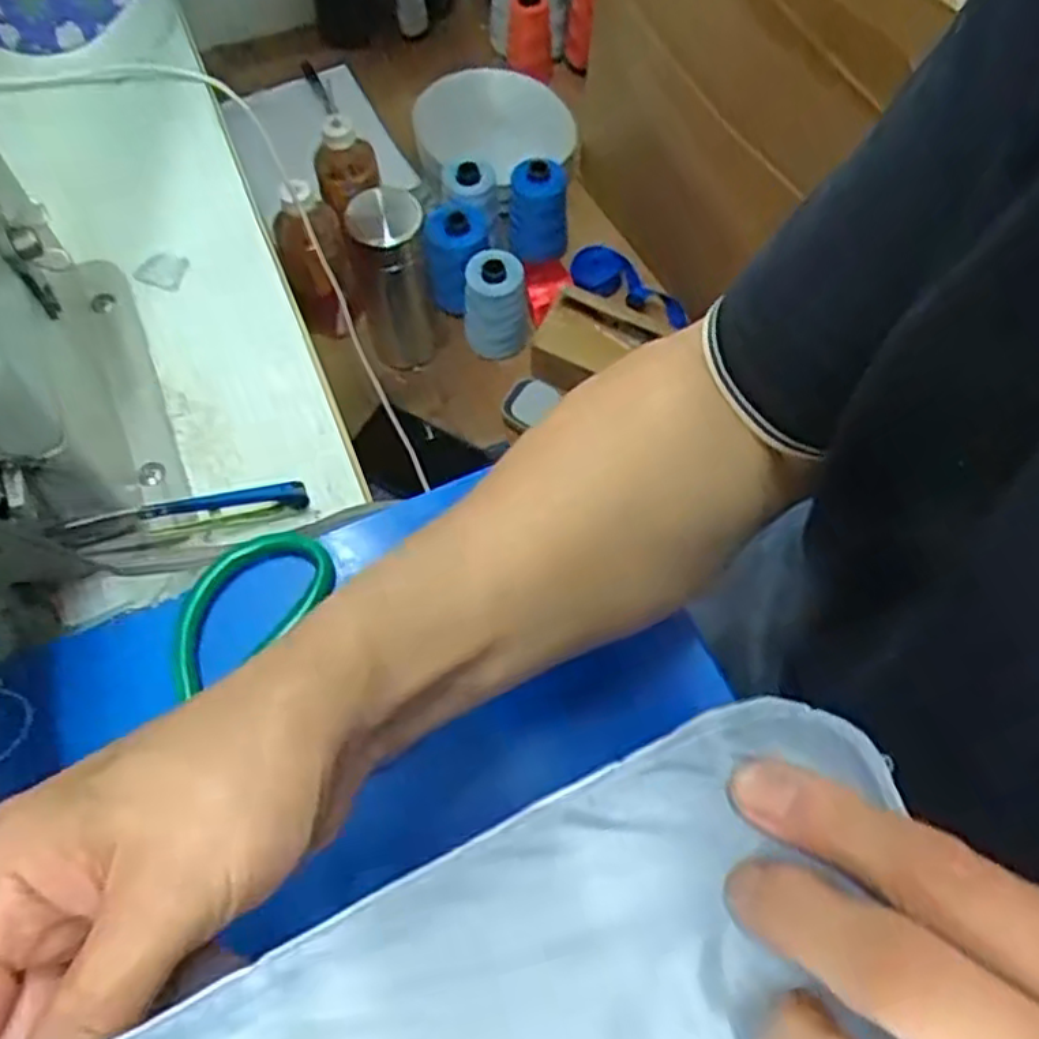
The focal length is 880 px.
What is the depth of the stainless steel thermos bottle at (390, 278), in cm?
87.0
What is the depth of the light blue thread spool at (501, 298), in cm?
92.0
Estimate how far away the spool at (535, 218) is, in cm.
93.8
